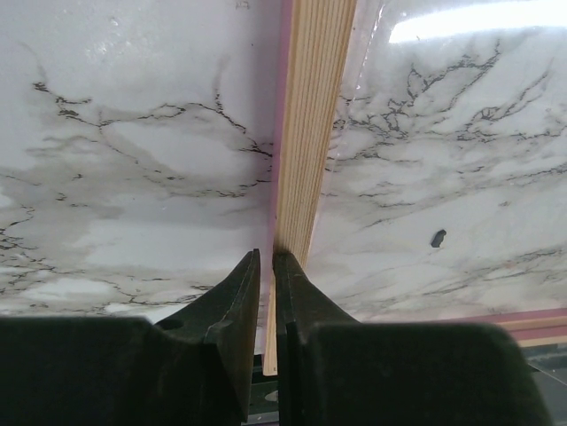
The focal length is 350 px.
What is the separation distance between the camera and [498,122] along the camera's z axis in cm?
13.6

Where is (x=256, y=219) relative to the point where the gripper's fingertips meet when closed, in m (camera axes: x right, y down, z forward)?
(-0.007, -0.018, 0.010)

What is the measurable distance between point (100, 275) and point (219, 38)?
0.13 metres

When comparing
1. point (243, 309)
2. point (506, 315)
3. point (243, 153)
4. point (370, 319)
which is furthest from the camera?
point (506, 315)

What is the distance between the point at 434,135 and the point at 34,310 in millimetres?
220

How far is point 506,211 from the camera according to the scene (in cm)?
17.9

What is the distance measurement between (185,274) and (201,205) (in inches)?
2.04

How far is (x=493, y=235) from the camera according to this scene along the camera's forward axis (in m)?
0.19

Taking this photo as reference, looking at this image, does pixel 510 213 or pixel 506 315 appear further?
pixel 506 315

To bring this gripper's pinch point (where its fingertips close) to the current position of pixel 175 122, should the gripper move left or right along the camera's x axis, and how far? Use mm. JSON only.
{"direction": "left", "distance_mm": 31}

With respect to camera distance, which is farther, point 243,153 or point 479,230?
point 479,230

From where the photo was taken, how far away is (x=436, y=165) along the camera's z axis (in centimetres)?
14.9

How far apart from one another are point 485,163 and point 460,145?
0.02m

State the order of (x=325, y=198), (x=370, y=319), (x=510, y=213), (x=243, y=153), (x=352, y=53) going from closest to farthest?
(x=352, y=53) < (x=243, y=153) < (x=325, y=198) < (x=510, y=213) < (x=370, y=319)

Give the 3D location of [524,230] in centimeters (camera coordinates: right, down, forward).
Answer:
(13.5, 0.7, 19.3)

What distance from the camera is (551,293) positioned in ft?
0.85

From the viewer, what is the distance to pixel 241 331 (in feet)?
0.26

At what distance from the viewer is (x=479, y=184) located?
6.33 inches

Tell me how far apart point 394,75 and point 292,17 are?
4.2 centimetres

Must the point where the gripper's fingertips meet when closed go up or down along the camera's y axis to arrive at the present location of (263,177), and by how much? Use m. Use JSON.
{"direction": "up", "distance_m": 0.035}

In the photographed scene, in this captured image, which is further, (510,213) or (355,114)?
(510,213)

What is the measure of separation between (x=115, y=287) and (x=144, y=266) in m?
0.03

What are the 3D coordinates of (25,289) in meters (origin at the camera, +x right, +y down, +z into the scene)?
(-0.132, 0.037, 0.174)

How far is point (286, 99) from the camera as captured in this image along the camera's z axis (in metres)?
0.10

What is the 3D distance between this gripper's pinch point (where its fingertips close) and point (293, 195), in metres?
0.04

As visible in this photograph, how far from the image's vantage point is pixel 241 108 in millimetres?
118

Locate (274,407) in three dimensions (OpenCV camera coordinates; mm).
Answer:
(-12, 201, 365)
